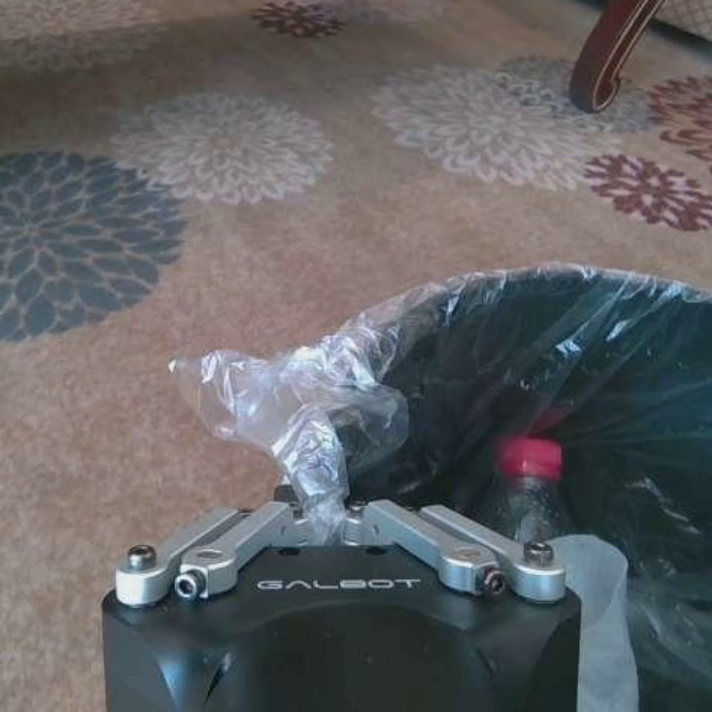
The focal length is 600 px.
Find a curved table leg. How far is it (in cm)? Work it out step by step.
Pixel: (595, 83)
Opposite edges: (592, 32), (629, 51)
Size in pixels = √((629 - 592)² + (51 - 32)²) = 42 px
Actual size ≈ 7.5 cm
Distance from the camera = focal length × actual size / size in pixels = 600 × 7.5 / 42 = 107.1 cm
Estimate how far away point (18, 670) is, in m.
0.41
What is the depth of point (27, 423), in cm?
54.7
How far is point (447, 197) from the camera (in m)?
0.87
